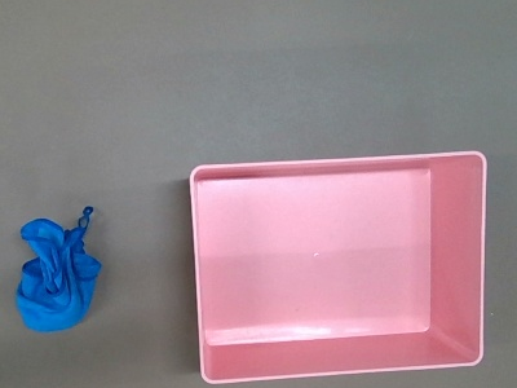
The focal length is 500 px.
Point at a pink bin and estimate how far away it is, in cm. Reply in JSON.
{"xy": [458, 261], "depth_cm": 59.3}
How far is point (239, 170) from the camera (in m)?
0.60
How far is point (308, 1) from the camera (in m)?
0.60
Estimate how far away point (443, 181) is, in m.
0.61
